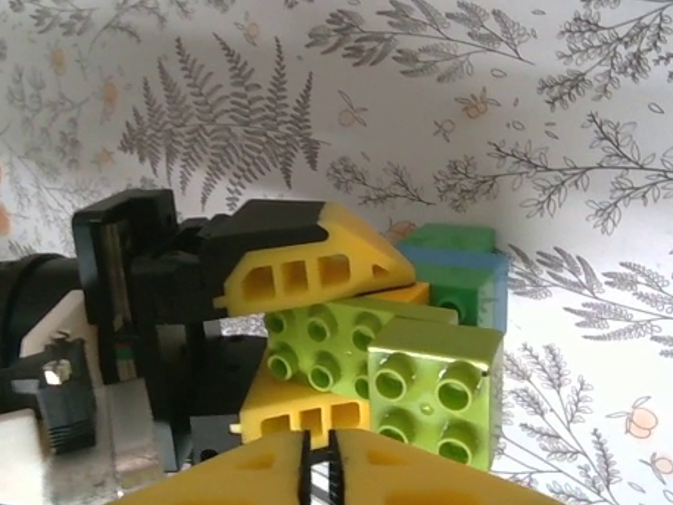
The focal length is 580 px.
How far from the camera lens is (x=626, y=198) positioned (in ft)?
0.746

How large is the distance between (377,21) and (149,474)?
0.720ft

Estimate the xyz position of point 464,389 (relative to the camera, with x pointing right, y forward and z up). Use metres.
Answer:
(0.030, 0.138, -0.032)

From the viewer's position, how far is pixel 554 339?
0.254 m

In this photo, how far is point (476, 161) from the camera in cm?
25.5

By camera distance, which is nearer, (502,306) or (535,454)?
(502,306)

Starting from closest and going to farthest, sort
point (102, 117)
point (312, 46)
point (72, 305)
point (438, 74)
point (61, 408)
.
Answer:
1. point (61, 408)
2. point (72, 305)
3. point (438, 74)
4. point (312, 46)
5. point (102, 117)

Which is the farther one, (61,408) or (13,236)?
(13,236)

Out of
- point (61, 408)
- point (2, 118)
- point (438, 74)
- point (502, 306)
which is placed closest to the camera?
point (61, 408)

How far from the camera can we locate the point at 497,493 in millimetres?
70

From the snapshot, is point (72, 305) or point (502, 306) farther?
point (502, 306)

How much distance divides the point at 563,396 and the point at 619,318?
4.4 cm

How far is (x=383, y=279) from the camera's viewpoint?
185mm

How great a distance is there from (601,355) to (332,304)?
133mm

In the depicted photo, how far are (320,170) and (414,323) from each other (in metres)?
0.154

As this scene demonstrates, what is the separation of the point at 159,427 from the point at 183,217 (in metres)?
0.199

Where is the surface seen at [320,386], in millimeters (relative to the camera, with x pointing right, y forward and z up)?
(-5, 185, -43)

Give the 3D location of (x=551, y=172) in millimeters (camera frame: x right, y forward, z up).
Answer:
(89, 239, 33)

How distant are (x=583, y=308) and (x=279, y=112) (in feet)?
0.578

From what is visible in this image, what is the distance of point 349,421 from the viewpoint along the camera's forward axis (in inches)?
7.66

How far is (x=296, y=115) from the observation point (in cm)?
29.8

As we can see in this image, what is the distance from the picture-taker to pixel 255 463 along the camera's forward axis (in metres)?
0.079

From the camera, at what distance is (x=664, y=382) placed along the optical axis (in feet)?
0.768
